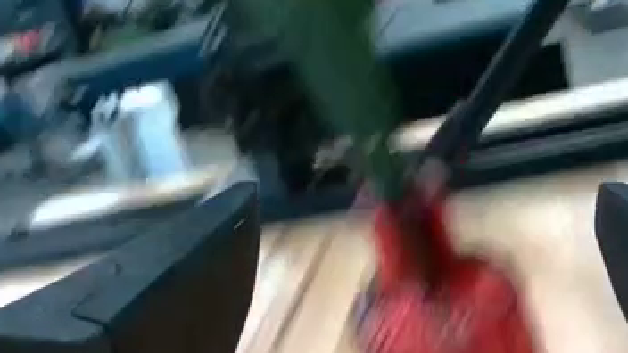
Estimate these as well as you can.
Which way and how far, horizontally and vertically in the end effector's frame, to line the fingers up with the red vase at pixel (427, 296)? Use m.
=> 0.002 right and 0.043 down
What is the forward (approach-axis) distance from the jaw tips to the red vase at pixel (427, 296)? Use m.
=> 0.028
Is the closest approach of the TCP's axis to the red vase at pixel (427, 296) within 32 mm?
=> nope
